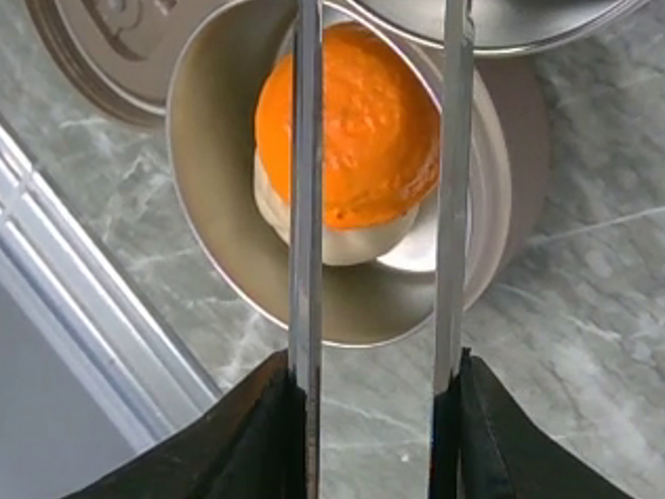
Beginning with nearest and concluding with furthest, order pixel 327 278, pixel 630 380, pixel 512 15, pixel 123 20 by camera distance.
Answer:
1. pixel 512 15
2. pixel 630 380
3. pixel 327 278
4. pixel 123 20

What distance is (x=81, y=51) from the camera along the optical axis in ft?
1.160

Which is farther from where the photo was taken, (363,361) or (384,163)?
(363,361)

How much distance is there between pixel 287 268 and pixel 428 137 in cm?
7.6

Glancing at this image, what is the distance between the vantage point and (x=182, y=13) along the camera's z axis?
0.311 meters

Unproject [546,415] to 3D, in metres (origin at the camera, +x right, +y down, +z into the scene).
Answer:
(0.078, 0.061, 0.295)

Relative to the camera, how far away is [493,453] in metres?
0.095

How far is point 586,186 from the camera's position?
0.251 m

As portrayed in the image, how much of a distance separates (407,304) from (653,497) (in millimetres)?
113

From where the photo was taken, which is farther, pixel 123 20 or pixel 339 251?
pixel 123 20

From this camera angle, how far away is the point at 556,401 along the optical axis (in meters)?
0.290

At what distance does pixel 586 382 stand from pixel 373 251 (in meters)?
0.087

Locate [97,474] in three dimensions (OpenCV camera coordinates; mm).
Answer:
(-140, 136, 508)

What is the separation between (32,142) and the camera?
1.360ft

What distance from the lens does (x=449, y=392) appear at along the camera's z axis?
0.124 metres

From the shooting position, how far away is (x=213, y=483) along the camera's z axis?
89 millimetres

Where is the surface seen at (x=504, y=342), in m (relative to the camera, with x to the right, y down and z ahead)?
(0.062, 0.033, 0.294)

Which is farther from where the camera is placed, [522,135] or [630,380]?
[630,380]

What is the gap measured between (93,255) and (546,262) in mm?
243

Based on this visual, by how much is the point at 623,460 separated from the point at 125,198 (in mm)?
244

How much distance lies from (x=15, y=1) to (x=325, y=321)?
0.217m

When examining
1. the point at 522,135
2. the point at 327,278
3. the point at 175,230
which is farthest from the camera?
the point at 175,230

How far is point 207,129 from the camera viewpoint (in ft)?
0.901
